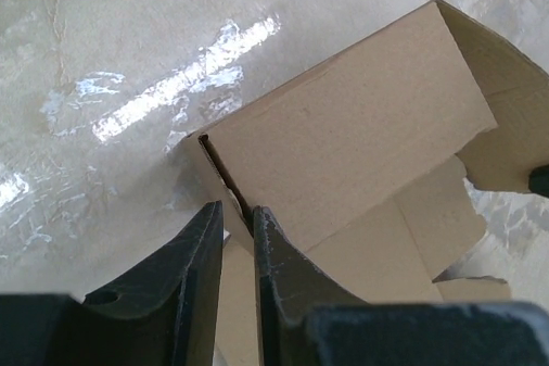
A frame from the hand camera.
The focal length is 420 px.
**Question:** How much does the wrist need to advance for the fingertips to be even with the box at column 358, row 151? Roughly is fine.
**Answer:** 0.03 m

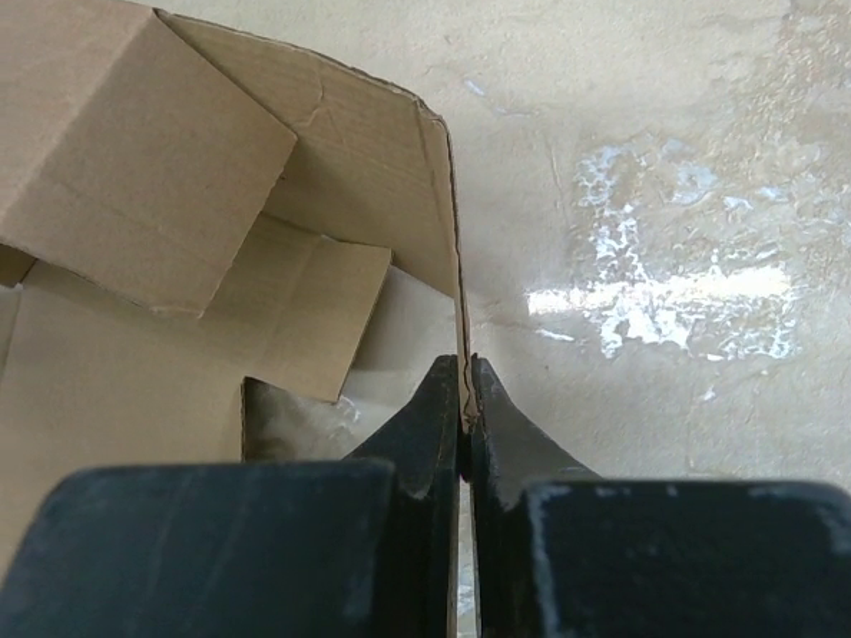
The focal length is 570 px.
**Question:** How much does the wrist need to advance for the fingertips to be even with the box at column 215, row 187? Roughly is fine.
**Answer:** 0.02 m

